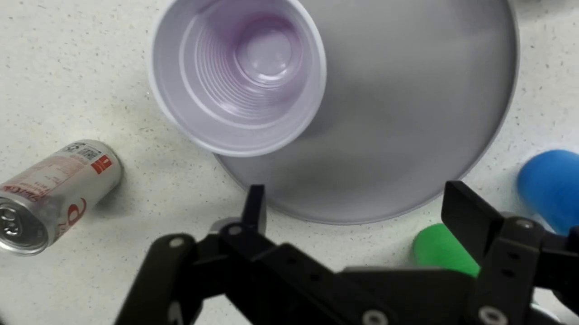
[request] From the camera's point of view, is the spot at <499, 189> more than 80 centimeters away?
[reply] Nope
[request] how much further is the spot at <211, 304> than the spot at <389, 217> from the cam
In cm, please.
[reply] Roughly 9 centimeters.
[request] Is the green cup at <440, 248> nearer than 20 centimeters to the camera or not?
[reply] Nope
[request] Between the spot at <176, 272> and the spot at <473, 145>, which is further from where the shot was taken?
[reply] Looks like the spot at <473, 145>.
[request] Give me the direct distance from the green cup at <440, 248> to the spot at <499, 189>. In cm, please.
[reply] Looks like 8 centimeters.
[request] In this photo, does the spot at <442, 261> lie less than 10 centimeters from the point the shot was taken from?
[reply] Nope
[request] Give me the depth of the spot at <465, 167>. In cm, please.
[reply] 30 centimeters.
